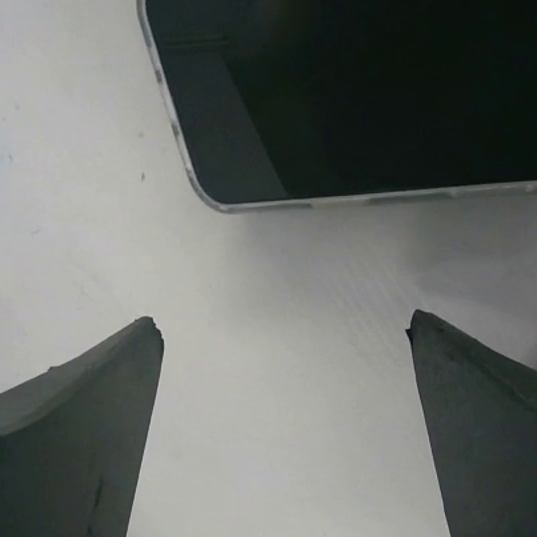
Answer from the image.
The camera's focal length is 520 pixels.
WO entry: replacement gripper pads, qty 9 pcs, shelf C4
Exercise: find the lateral displacement from the fingertips to the phone near (436, 55). Give it in mm. Return JSON. Positive means right.
Answer:
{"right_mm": 34}
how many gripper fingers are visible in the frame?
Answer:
two
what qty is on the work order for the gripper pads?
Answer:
9 pcs
What is the forward (approach-axis) distance from the jaw tips to the phone near (436, 55) (mm)? Return JSON.
Answer:
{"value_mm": 28}
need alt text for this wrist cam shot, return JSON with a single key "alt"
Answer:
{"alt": "Two dark gripper fingers reaching toward a flat device with a black screen and pale rim on a whitish surface"}
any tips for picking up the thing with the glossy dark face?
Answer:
Grip it gently by its edges and avoid pressing or scraping the glossy face.
